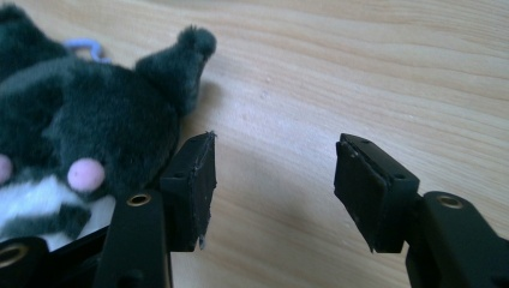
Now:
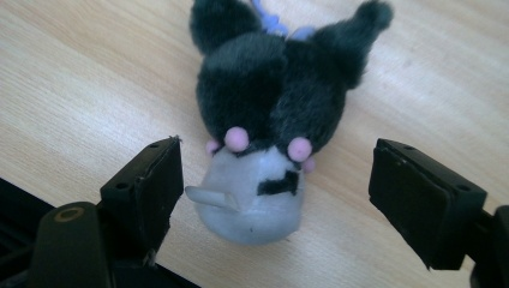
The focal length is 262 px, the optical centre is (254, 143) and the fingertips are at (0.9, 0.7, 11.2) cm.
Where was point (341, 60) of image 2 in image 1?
[162, 83]
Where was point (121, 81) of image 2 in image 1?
out of view
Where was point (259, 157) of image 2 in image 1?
[21, 188]
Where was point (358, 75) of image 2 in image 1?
[186, 97]
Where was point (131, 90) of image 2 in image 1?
out of view
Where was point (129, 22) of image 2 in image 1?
out of view
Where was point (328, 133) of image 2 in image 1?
[144, 158]
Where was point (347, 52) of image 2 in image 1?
[167, 74]
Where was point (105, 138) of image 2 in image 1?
out of view
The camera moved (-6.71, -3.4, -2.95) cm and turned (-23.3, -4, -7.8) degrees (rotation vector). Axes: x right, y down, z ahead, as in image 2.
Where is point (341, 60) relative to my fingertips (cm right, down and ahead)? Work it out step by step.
Match in image 1: (162, 83)
Lens distortion: small
Corrected for the turn = (162, 83) rotated by (23.3, 4, 7.8) degrees = (184, -60)
Parallax in x = 184 − 341 = -157 px
Pixels from centre = 184 − 254 = -70 px
Depth = (focal length × move right − pixels from centre × move ahead) / parallax = (262 × (-6.71) − (-70) × (-2.95)) / (-157) = (-1758.02 − 206.5) / (-157) = -1964.52 / (-157) = 12.5 cm
Right of the camera = (x − centre x) × depth / focal length = (341 − 254) × 12.5 / 262 = 4.2 cm
Down from the camera = (y − centre y) × depth / focal length = (60 − 143) × 12.5 / 262 = -4.0 cm
Offset = (right, down, depth) − fingertips = (4.2, -4.0, 12.5) − (0.9, 0.7, 11.2) = (3.3, -4.7, 1.3) cm
Between the fingers? no
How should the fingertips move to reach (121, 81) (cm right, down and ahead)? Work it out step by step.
Match in image 1: out of view, so can't triangulate
Estimated depth ≈ 15.4 cm
Right of the camera = (x − centre x) × depth / focal length = (121 − 254) × 15.4 / 262 = -7.8 cm
Down from the camera = (y − centre y) × depth / focal length = (81 − 143) × 15.4 / 262 = -3.6 cm
Offset = (right, down, depth) − fingertips = (-7.8, -3.6, 15.4) − (0.9, 0.7, 11.2) = (-8.7, -4.3, 4.2) cm
Between the fingers? no
